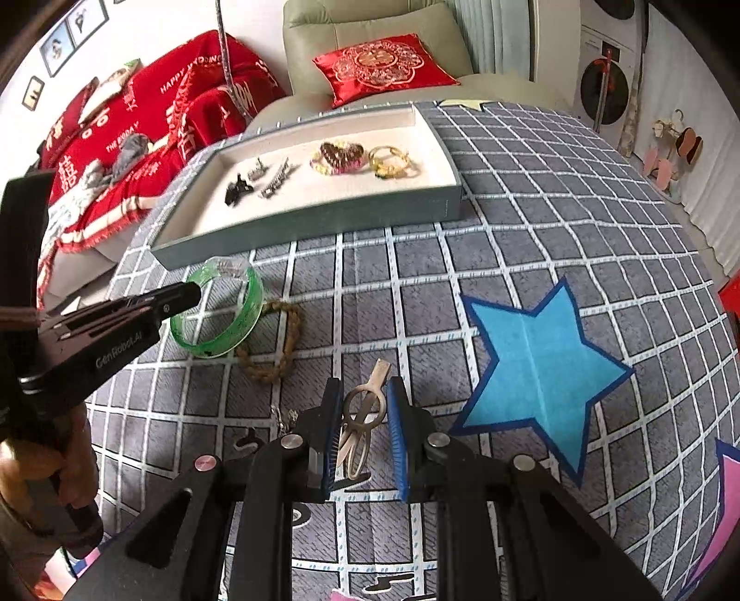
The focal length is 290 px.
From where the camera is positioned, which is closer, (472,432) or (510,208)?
(472,432)

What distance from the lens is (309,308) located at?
0.625 ft

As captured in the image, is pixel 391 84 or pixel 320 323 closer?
pixel 320 323

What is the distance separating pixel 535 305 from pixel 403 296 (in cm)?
8.9

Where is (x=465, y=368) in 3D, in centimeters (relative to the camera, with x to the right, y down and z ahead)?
(5.9, 3.0, 15.2)

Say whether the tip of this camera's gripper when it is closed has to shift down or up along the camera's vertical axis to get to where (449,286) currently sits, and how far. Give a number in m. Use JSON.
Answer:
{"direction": "up", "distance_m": 0.056}

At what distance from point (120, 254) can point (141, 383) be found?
4.433ft

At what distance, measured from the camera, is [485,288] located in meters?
0.175

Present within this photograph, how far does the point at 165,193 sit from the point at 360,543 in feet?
1.711

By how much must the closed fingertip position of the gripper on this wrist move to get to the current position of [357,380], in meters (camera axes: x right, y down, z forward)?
(-0.004, 0.000, 0.030)

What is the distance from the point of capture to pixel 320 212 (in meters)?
0.200

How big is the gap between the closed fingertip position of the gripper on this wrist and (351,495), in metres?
0.057

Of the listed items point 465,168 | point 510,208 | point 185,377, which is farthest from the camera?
point 465,168

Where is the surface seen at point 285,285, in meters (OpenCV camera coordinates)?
(-0.057, -0.023, 0.206)

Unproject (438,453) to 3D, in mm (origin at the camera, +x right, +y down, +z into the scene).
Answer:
(21, 38, 69)

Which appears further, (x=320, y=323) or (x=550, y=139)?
(x=550, y=139)

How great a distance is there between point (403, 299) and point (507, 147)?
0.257m

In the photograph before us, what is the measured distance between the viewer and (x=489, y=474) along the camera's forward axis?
0.202ft

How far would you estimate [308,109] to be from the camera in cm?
64.9

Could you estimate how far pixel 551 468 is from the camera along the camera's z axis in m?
0.112

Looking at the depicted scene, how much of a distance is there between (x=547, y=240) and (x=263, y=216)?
0.223 metres

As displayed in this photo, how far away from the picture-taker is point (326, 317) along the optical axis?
184mm

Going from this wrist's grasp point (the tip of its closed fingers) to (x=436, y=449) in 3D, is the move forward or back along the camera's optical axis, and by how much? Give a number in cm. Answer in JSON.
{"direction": "back", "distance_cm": 5.8}

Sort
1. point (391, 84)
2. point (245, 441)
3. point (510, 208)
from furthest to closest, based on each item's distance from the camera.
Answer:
point (391, 84) → point (510, 208) → point (245, 441)

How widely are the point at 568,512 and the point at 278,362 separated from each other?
0.550 ft

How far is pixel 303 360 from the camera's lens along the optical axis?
17.1cm

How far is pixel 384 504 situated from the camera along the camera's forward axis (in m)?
0.121
